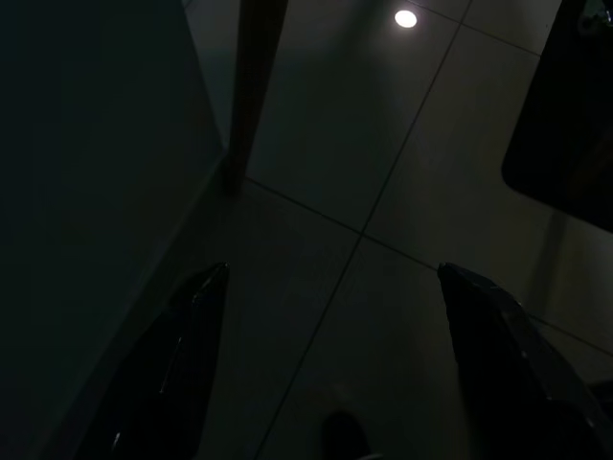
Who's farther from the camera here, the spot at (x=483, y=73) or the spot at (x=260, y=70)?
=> spot at (x=483, y=73)
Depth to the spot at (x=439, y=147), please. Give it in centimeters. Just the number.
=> 80.7
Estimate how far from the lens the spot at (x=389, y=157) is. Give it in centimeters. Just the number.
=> 79.2
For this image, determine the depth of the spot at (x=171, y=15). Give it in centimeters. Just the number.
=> 40.7
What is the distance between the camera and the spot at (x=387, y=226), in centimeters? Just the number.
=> 74.5
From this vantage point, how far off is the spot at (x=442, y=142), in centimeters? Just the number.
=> 80.9
